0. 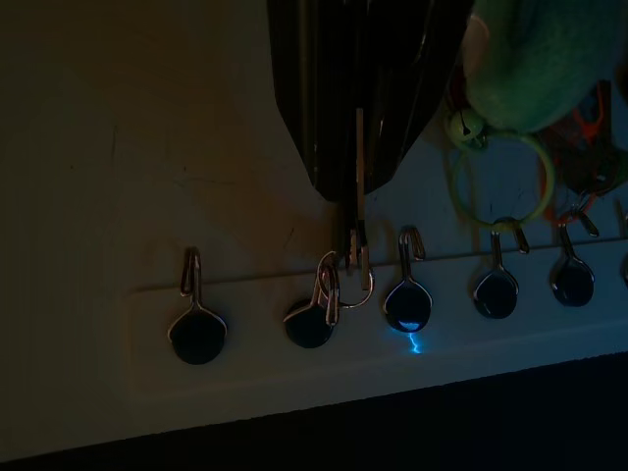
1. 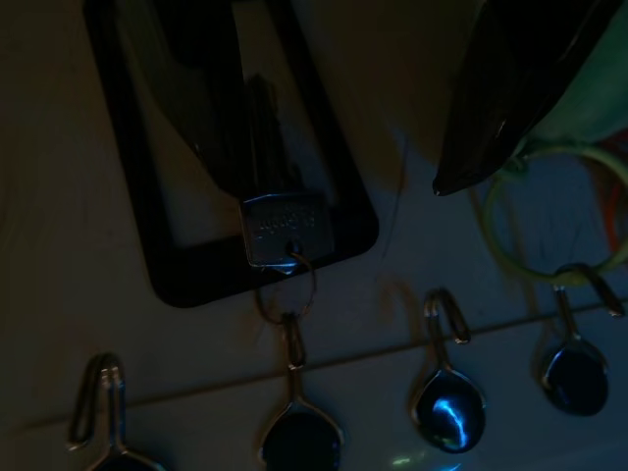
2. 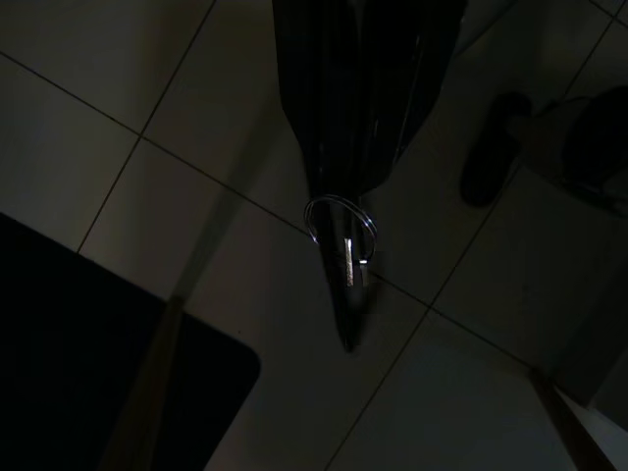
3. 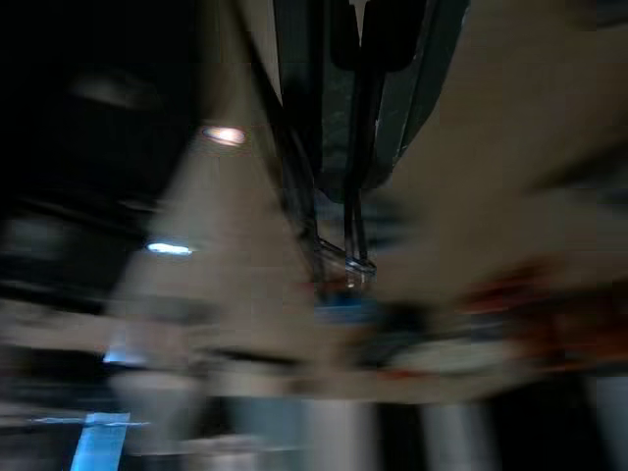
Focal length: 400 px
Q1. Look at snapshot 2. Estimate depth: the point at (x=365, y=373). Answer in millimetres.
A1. 680 mm

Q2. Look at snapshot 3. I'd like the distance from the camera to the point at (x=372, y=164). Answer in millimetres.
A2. 80 mm

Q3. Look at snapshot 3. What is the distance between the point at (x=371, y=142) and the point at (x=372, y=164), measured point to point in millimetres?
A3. 6 mm

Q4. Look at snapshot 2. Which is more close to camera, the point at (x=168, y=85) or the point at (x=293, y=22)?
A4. the point at (x=293, y=22)

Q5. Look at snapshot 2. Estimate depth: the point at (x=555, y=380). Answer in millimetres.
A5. 664 mm

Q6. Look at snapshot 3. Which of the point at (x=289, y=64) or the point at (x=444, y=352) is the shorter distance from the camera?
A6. the point at (x=289, y=64)

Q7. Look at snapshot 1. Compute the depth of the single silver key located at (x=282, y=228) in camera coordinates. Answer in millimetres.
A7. 100 mm

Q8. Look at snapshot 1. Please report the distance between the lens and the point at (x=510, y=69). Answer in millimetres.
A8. 67 mm

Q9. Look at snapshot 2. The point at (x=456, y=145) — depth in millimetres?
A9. 613 mm

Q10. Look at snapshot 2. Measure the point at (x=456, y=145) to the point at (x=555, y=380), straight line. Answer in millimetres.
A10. 428 mm

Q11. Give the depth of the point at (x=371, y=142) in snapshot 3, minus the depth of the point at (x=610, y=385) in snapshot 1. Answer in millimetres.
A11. -40 mm

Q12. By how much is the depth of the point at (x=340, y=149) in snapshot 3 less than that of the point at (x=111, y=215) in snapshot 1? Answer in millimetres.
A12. 37 mm

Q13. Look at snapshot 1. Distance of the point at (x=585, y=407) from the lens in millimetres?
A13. 109 mm

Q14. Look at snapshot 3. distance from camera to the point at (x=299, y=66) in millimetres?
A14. 67 mm

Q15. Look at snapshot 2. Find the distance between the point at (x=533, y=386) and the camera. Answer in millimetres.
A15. 667 mm

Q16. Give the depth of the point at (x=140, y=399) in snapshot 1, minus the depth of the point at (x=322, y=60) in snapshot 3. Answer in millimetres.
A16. 37 mm

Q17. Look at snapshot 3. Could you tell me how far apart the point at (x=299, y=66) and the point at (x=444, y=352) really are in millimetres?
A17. 742 mm

